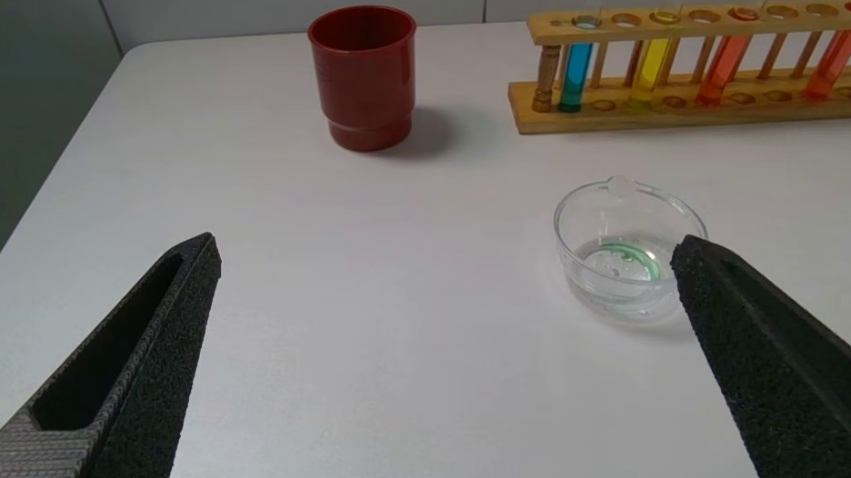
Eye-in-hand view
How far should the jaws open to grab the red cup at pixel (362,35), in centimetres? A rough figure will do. Looks like 7 cm.
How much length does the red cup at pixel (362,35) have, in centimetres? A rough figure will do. Approximately 11 cm.
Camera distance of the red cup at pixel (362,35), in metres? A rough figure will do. 0.48 m, roughly.
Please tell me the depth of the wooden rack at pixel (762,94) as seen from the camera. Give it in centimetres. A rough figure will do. I'd say 49 cm.
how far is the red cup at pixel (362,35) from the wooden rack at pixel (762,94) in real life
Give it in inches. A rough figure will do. Best guess: 13 in.
